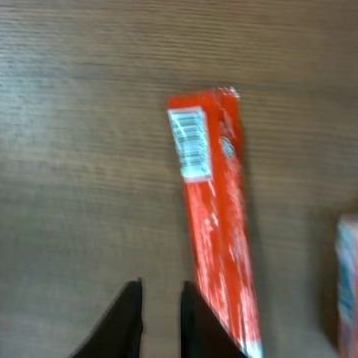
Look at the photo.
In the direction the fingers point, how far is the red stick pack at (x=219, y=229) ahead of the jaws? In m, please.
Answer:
Roughly 0.045 meters.
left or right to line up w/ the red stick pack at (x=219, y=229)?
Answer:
The answer is right.
